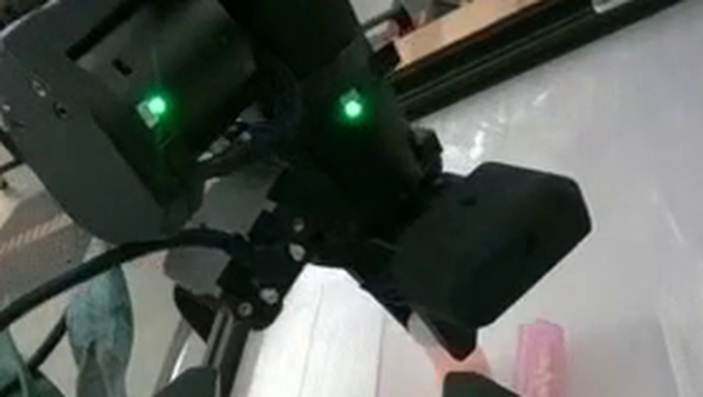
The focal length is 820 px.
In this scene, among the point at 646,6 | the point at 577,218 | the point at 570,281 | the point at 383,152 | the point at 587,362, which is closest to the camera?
the point at 577,218

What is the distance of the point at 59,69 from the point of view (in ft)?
0.720

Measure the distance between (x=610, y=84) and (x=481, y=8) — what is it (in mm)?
207

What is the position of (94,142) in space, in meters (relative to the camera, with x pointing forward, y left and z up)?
(0.225, 0.072, 0.016)

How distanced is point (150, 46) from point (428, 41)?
549mm

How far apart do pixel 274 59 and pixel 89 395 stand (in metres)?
0.144

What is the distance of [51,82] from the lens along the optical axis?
21.8cm

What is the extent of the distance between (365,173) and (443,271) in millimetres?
57

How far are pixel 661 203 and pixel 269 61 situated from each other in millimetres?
269

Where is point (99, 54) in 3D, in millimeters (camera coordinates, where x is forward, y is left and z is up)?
(226, 71, 40)

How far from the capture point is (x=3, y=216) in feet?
12.687

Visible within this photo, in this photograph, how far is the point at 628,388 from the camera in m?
0.380

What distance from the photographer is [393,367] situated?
18.56 inches

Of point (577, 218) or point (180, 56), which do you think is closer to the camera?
point (180, 56)

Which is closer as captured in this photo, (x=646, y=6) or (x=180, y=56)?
(x=180, y=56)

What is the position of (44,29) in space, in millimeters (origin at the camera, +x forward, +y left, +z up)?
(225, 86, 47)

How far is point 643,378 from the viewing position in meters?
0.380

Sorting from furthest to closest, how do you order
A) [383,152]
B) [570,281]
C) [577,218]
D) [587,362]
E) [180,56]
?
[570,281] → [587,362] → [383,152] → [577,218] → [180,56]

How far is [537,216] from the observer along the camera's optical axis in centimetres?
26.8

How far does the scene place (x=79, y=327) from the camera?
1.128ft

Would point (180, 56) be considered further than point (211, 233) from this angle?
No

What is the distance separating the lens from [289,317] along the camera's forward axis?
567 millimetres
